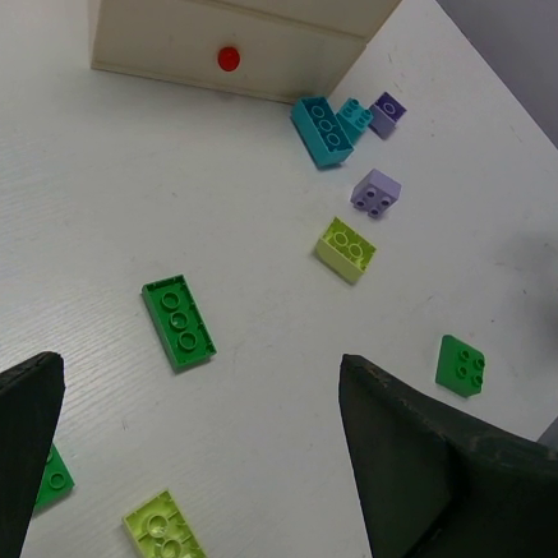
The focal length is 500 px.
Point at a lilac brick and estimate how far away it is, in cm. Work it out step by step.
Pixel: (377, 192)
Opposite edges: (365, 211), (386, 176)
Apparent size = sqrt((386 - 365)**2 + (211 - 176)**2) = 41 px
Real size ~ 3.6 cm
Distance from the camera = focal length * real size / apparent size = 500 * 3.6 / 41 = 43.9 cm
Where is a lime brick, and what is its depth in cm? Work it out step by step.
Pixel: (170, 552)
Opposite edges: (139, 556), (189, 526)
Apparent size = sqrt((189 - 139)**2 + (556 - 526)**2) = 58 px
Real size ~ 3.4 cm
Distance from the camera = focal length * real size / apparent size = 500 * 3.4 / 58 = 29.3 cm
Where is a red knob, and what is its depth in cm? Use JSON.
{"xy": [227, 55], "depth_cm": 42.6}
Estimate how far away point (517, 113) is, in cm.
63.3
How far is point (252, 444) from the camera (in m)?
0.353
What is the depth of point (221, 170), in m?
0.435
